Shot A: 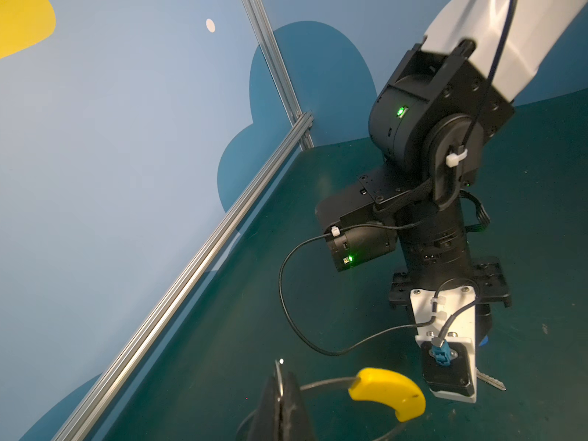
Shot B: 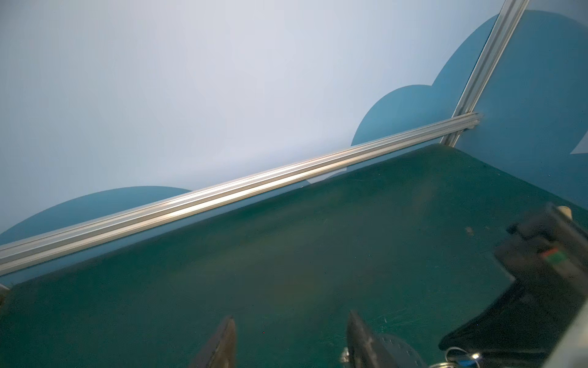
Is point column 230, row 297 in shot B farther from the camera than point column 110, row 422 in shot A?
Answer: No
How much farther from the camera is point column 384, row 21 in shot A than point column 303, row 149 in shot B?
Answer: 11.5 centimeters
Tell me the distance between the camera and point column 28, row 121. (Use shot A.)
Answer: 35.4 centimeters
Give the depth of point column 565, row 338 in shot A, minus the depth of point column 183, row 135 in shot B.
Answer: -8.6 centimeters
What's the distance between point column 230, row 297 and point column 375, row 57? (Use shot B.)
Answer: 52.2 centimeters
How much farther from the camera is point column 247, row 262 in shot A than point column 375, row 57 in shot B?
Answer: 14.7 centimeters
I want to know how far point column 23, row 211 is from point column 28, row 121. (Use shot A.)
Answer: 12.4 centimeters
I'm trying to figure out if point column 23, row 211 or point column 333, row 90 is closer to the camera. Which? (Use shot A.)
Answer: Point column 23, row 211
